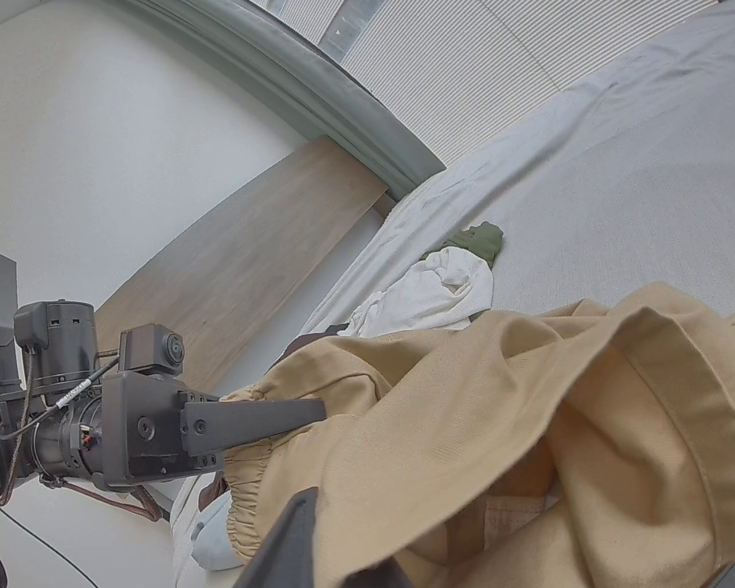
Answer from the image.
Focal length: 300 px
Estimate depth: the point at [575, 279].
234 mm
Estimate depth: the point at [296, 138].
1311 mm
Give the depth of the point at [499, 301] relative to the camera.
293 mm
